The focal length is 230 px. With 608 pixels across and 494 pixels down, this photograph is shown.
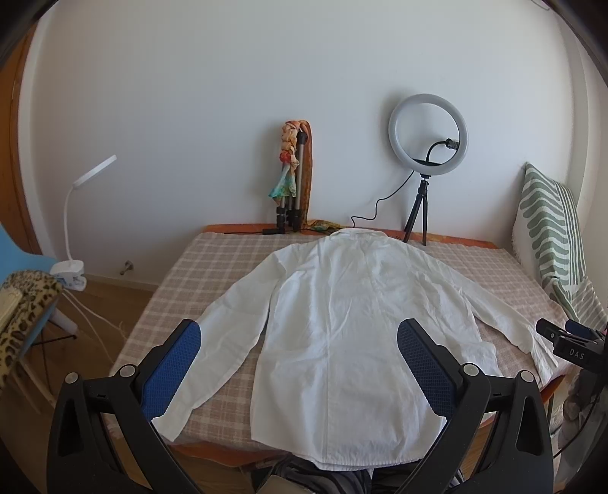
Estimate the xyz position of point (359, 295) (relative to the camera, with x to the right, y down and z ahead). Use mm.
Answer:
(120, 85, 455)

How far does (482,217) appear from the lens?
2.384ft

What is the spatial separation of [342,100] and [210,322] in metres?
0.641

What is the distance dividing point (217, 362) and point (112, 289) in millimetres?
976

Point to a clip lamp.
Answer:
(68,269)

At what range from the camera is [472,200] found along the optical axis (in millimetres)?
692

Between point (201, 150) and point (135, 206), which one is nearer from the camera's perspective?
point (201, 150)

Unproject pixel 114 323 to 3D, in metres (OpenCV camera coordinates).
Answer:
(-0.774, 0.295, 0.709)

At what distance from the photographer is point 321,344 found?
0.348 metres

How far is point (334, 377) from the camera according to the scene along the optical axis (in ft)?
0.986

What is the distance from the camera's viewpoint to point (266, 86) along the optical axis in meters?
0.526

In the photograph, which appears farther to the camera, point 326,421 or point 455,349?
point 455,349

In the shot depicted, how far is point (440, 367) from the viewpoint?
2.58 inches

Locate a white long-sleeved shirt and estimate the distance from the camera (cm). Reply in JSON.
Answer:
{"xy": [334, 319], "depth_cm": 39.4}

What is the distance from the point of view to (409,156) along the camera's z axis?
59.6 centimetres

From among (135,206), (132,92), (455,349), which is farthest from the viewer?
(135,206)

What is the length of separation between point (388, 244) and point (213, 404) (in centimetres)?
56.9

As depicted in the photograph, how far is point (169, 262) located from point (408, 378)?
89.4cm

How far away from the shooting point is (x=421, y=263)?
56.1 centimetres

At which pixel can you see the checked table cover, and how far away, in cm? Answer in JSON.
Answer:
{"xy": [213, 266], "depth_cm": 54.0}
